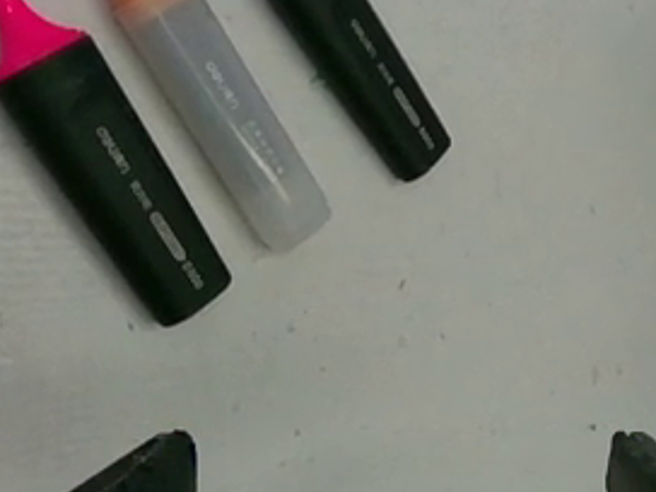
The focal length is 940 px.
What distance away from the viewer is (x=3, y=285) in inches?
9.43

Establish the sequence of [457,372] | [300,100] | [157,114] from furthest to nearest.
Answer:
[457,372]
[300,100]
[157,114]

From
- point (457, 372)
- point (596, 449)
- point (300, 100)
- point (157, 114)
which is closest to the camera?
point (157, 114)

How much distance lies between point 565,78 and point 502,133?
44 mm

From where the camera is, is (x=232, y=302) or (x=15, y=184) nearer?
(x=15, y=184)

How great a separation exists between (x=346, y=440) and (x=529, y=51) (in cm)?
16.2

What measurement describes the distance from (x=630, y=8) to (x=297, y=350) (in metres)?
0.216

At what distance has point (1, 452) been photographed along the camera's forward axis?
0.235 m

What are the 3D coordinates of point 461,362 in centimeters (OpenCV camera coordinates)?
(4.6, 4.0, 31.8)

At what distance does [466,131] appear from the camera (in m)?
0.329

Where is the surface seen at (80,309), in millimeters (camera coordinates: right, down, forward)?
(-62, 16, 249)

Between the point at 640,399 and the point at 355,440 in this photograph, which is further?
the point at 640,399

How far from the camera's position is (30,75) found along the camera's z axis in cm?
23.3

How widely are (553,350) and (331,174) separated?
0.372ft

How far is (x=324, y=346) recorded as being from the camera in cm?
28.8

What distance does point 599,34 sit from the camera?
37.4 cm

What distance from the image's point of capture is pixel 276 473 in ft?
0.903

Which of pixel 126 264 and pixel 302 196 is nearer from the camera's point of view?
pixel 126 264

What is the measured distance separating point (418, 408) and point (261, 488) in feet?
0.201

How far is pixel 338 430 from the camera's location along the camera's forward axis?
0.288 metres

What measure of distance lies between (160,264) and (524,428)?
15.3cm

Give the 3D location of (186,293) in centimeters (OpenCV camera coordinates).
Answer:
(-3.6, 1.2, 25.3)

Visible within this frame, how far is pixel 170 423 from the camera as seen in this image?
259 mm
